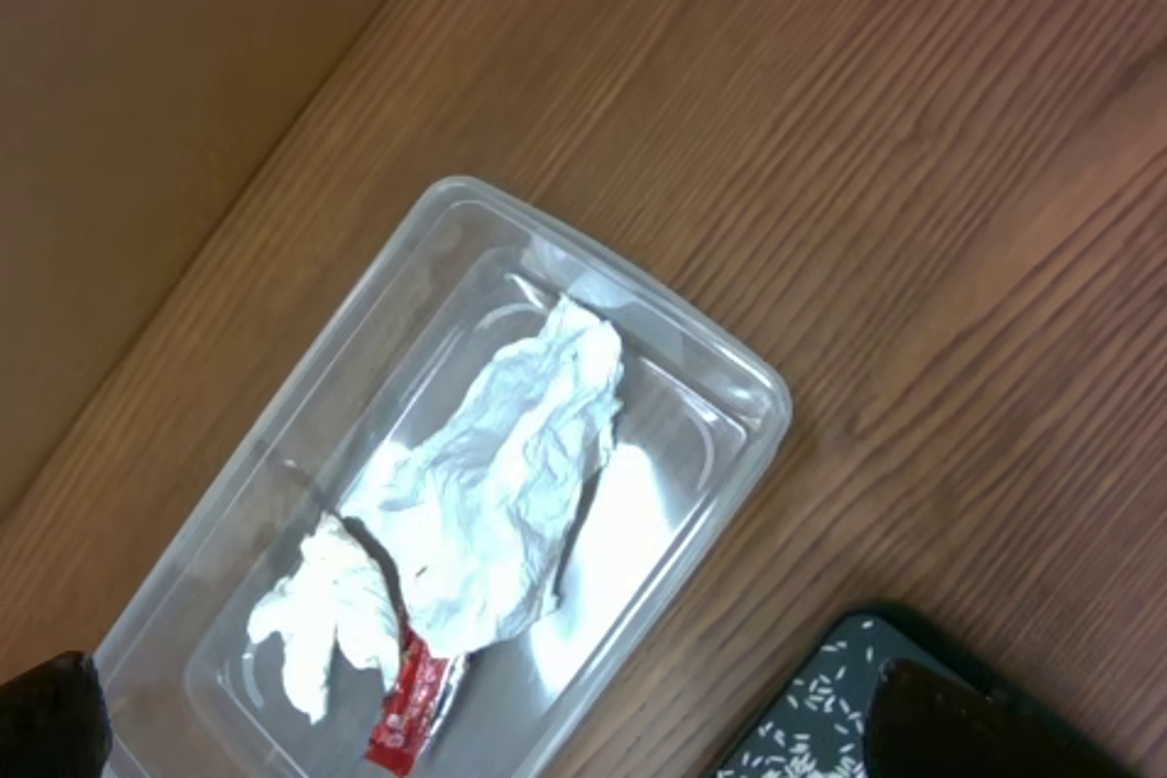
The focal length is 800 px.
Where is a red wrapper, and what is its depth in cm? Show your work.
Position in the image: (417, 705)
Endpoints: (393, 771), (432, 657)
Apparent size = sqrt((432 - 393)^2 + (771 - 657)^2) = 120 px
Real size ≈ 5.7 cm
Depth = focal length * real size / apparent size = 800 * 5.7 / 120 = 38.0 cm
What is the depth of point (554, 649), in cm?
40.7
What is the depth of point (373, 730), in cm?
42.3
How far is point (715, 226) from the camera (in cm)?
41.7
